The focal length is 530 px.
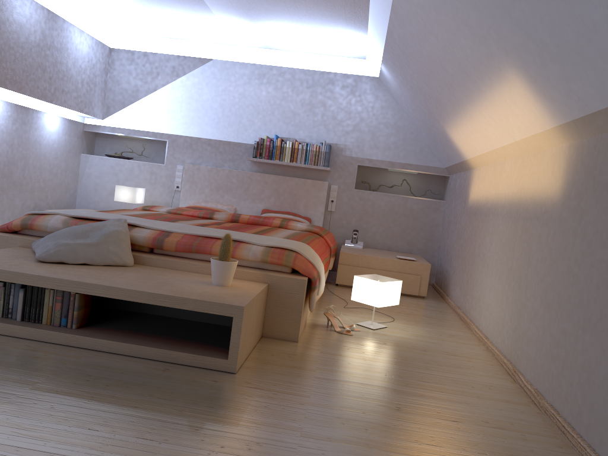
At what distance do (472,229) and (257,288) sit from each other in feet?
7.44

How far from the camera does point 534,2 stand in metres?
2.01

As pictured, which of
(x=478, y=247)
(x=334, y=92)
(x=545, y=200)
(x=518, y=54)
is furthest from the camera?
(x=334, y=92)

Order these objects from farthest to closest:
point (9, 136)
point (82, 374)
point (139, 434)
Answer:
point (9, 136) → point (82, 374) → point (139, 434)

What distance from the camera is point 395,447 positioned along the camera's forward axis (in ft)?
5.98

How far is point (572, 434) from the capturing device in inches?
80.6

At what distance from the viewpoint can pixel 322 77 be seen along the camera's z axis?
5860 mm

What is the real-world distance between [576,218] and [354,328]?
5.02ft

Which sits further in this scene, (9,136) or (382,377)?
(9,136)

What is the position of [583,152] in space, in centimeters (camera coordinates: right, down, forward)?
(125, -34, 235)

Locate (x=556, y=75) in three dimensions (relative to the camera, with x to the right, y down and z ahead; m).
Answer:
(1.06, -0.64, 2.22)

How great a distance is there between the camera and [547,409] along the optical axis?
2312 mm

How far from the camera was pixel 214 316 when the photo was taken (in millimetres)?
2898

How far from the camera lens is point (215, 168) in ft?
19.4

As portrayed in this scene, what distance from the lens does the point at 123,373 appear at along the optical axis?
2176 millimetres

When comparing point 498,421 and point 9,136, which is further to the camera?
point 9,136

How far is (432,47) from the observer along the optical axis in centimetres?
345

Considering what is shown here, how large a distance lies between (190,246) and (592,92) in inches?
84.8

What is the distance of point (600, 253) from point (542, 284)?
59 cm

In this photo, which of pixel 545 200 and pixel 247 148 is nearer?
pixel 545 200

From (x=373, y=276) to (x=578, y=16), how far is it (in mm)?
2234

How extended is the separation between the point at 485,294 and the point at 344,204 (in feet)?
8.23

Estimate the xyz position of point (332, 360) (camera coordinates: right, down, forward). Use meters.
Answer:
(0.14, 0.68, 2.71)
